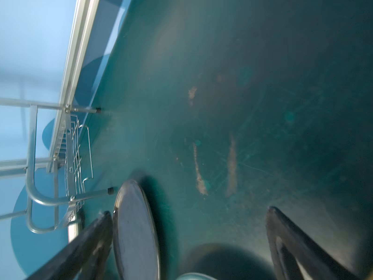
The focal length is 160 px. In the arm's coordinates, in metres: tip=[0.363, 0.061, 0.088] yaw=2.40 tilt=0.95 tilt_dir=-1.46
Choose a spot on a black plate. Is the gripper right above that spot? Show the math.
Black plate: at (134, 230)
Where the gripper would land: (243, 190)
Offset right in the image ≈ -0.195 m
Offset up in the image ≈ -0.098 m
Image right, in the arm's axes = (cos(yaw), sin(yaw)) = (cos(2.40), sin(2.40)) = (-0.737, 0.675)
Image up, in the arm's axes = (-sin(yaw), cos(yaw)) = (-0.675, -0.737)
Move = offset right × image right + offset up × image up = -0.195 × (-0.737, 0.675) + (-0.098) × (-0.675, -0.737) = (0.210, -0.059) m
New position = tip + move = (0.363, 0.061) + (0.210, -0.059) = (0.573, 0.002) m
Distance to move = √(0.210² + (-0.059)²) = 0.218 m
Lined up (within 0.02 m)? 0.218 ≥ 0.02, so no
